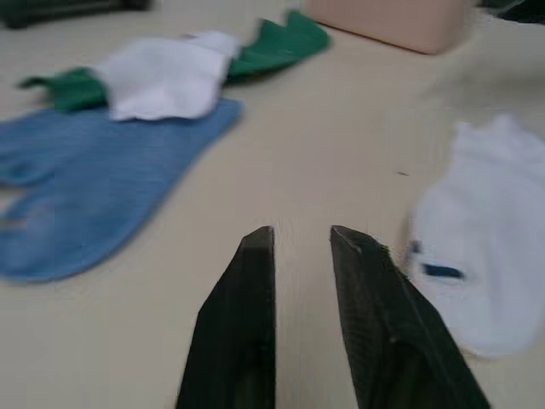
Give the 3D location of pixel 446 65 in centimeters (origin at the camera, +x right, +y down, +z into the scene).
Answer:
(20.5, -16.4, 39.2)

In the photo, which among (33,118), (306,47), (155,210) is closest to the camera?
(155,210)

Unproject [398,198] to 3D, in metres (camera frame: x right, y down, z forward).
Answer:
(0.079, -0.003, 0.212)

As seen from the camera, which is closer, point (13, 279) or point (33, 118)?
point (13, 279)

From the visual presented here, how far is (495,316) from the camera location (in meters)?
0.153

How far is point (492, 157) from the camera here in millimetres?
249

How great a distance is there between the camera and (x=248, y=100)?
0.304 metres

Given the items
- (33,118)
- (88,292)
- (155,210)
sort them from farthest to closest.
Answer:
(33,118)
(155,210)
(88,292)

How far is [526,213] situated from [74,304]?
256 millimetres

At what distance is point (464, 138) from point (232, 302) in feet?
0.885

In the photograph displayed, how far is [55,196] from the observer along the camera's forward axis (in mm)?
188

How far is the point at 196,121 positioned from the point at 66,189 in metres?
0.107

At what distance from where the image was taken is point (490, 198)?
21.3 cm

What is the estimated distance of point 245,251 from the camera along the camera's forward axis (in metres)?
0.078

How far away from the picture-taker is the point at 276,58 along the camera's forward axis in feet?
1.159

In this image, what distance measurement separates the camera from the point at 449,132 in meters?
0.277

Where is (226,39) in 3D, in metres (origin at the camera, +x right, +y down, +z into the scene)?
(-0.050, -0.181, 0.368)

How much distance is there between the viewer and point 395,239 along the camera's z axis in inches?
7.33

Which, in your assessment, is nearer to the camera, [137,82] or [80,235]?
[80,235]

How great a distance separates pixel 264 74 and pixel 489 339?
29.9cm

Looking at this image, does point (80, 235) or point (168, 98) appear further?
point (168, 98)

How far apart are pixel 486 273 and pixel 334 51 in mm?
330

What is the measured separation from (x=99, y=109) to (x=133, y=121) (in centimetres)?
3.7
